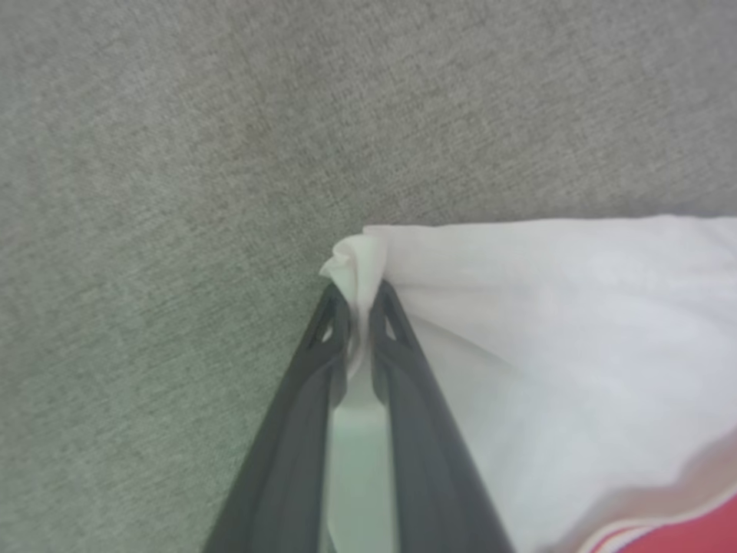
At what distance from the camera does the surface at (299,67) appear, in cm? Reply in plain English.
The surface at (299,67) has a depth from the camera of 7.7 cm.
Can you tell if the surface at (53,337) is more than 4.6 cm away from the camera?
Yes.
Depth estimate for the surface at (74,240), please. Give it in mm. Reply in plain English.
The surface at (74,240) appears at a camera distance of 83 mm.
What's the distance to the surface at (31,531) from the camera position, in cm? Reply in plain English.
Looking through the camera, the surface at (31,531) is about 9.9 cm away.
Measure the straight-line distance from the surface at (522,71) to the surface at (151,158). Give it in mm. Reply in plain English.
The surface at (522,71) and the surface at (151,158) are 83 mm apart.
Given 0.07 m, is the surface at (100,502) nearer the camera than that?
No.
